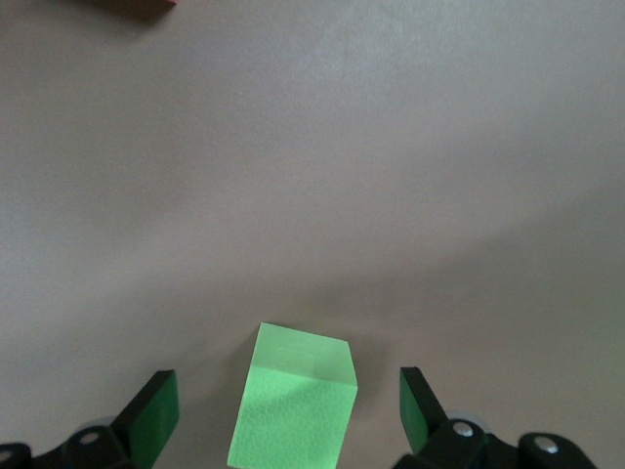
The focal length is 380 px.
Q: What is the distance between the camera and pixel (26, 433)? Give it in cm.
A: 24.3 centimetres or so.
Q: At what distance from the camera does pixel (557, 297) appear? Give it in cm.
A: Around 24.8 centimetres.
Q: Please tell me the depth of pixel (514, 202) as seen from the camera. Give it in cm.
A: Depth: 23.9 centimetres.
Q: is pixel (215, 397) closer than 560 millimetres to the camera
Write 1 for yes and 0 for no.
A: 1
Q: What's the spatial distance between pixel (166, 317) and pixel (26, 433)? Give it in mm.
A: It's about 120 millimetres.
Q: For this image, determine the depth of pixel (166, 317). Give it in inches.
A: Approximately 9.4 inches.
